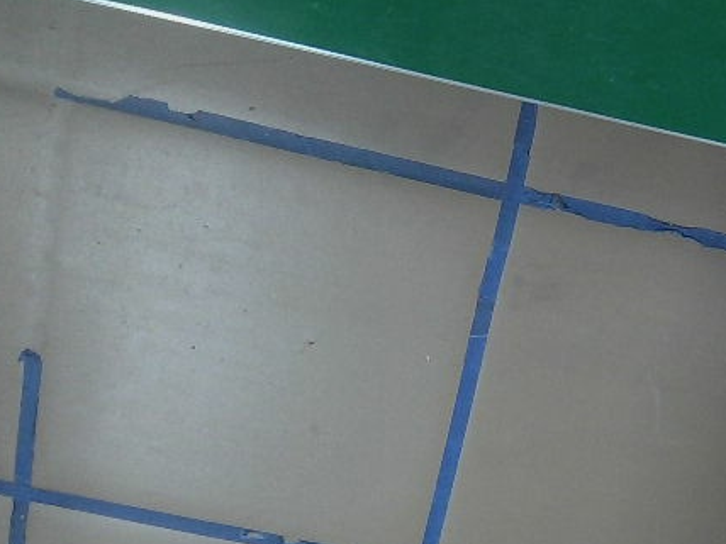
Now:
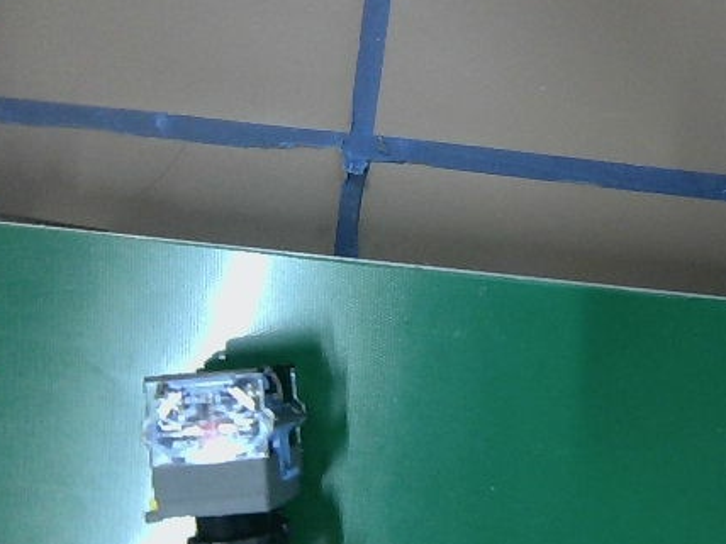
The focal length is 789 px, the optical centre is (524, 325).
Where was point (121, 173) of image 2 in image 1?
out of view
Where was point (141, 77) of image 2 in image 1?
out of view
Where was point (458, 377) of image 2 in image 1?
out of view
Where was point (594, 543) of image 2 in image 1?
out of view
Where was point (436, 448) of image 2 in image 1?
out of view
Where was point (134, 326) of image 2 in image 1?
out of view
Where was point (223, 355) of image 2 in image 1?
out of view
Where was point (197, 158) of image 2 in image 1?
out of view
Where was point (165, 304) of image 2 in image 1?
out of view
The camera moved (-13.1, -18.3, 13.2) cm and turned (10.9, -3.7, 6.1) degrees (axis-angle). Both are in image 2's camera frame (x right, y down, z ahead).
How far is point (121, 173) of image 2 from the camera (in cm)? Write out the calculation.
Match in image 1: out of view, so can't triangulate
Depth ≈ 31.0 cm
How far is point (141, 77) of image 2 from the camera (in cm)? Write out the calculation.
Match in image 1: out of view, so can't triangulate
Depth ≈ 30.8 cm
